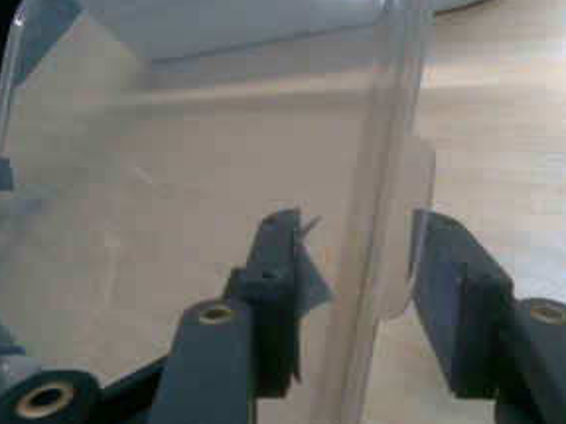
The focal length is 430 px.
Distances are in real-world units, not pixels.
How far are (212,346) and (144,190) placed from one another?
0.194m

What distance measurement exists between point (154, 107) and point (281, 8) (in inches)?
4.13

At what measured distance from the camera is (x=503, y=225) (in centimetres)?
13.2

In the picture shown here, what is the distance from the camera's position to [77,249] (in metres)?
0.250

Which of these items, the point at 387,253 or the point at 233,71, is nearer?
the point at 387,253

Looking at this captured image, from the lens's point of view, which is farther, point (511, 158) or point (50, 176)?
point (50, 176)

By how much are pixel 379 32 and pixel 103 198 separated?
17.9cm

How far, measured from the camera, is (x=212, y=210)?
0.203 meters

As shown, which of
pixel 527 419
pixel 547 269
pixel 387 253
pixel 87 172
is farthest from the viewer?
pixel 87 172

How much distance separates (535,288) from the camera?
0.118 metres

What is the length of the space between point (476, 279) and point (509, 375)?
0.051 ft

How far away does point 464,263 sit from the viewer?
73mm

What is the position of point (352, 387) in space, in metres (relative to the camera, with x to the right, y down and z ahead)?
(0.016, 0.041, 0.098)

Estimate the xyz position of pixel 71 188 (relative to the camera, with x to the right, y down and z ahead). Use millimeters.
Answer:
(-133, -15, 284)

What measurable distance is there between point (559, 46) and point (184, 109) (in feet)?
0.641

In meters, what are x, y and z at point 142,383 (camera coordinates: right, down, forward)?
(-0.020, 0.025, 0.064)

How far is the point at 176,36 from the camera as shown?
0.936 feet

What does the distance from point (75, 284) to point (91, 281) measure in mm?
13

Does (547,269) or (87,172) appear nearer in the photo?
(547,269)

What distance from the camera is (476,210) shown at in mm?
140

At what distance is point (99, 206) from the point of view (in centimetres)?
25.8

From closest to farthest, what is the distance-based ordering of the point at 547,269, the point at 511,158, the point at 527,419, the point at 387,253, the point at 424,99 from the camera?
the point at 527,419 < the point at 387,253 < the point at 547,269 < the point at 511,158 < the point at 424,99

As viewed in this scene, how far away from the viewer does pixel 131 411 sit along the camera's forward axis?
2.50 inches
